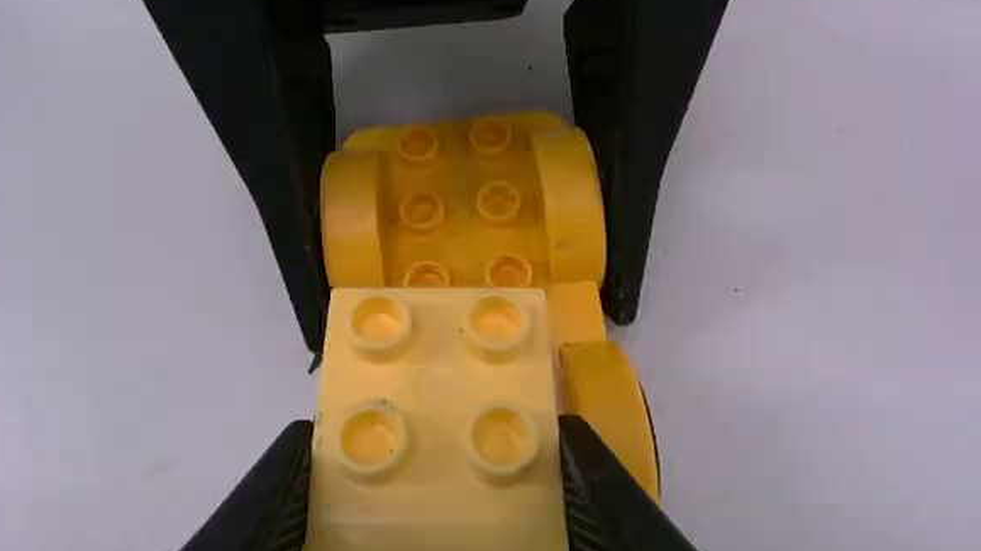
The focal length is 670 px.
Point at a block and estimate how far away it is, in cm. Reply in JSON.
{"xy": [436, 485], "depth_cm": 8.1}
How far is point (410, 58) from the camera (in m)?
0.189
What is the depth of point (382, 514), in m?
0.079
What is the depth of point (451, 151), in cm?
13.3
